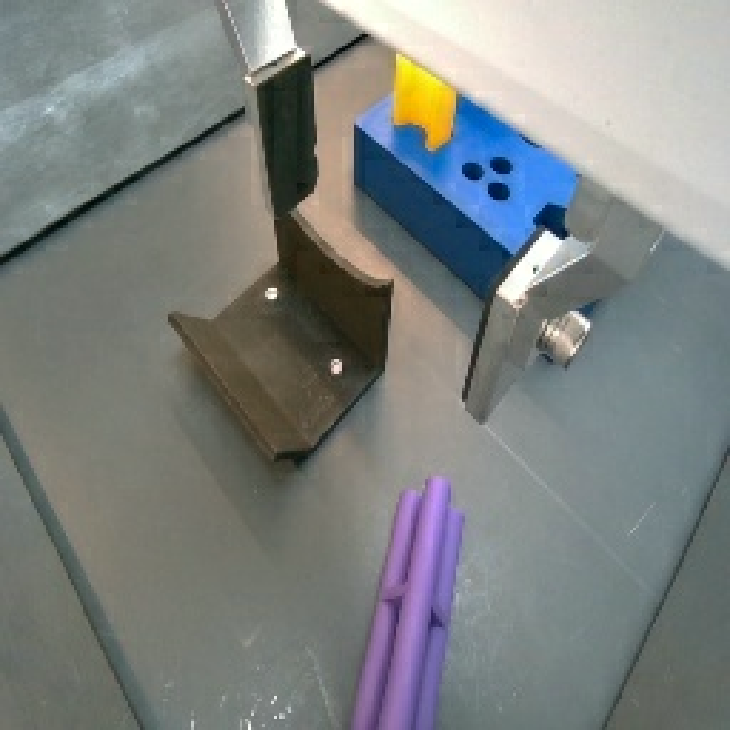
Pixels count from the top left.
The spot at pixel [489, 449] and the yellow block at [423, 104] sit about 9.0 inches from each other.
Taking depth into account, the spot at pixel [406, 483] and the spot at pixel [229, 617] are 5.0 inches apart.
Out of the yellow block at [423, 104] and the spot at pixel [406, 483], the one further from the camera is the yellow block at [423, 104].
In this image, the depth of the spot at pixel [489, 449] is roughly 12.4 inches.
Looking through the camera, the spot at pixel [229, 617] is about 10.4 inches away.
